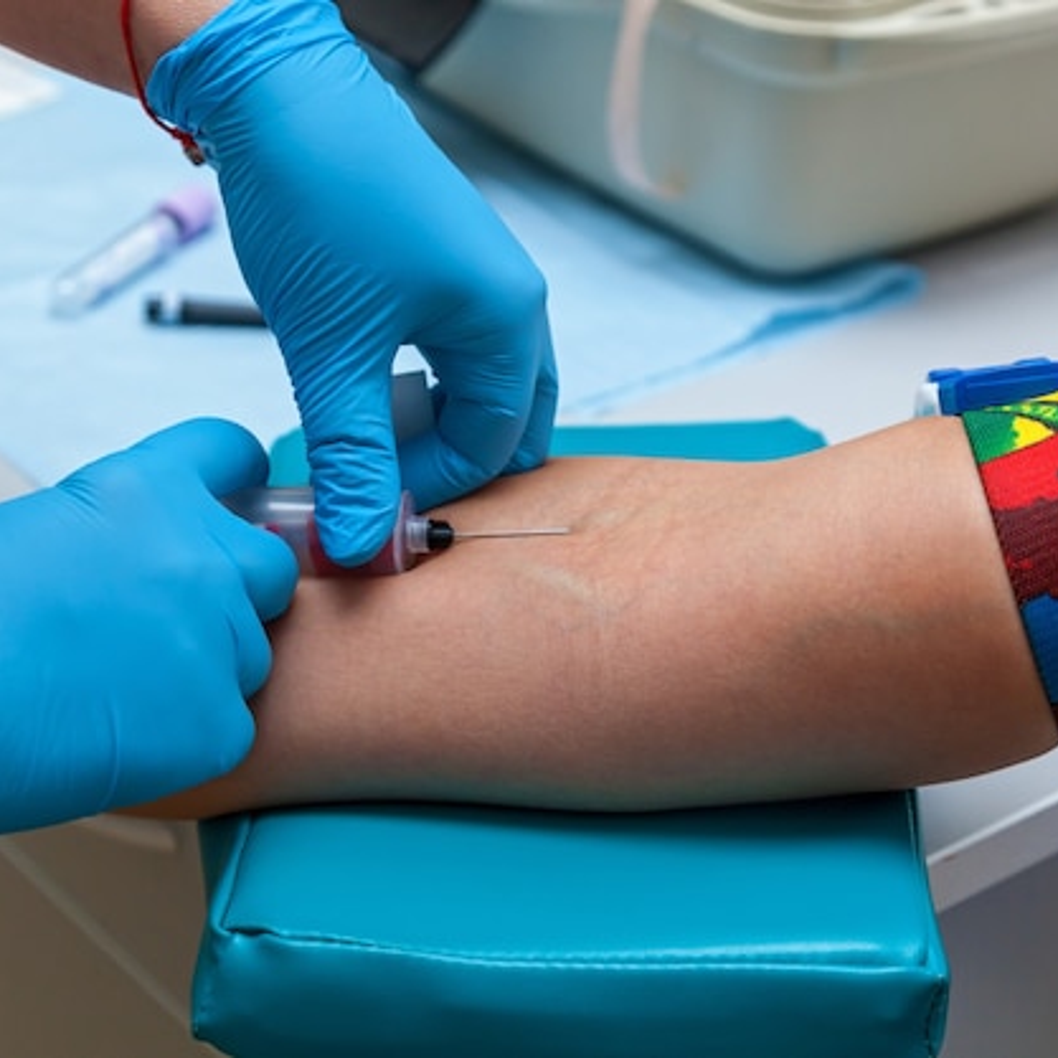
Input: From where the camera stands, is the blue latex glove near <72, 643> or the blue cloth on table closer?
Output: The blue latex glove.
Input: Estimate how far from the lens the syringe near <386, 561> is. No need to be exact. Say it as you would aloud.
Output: Seventy-five centimetres.
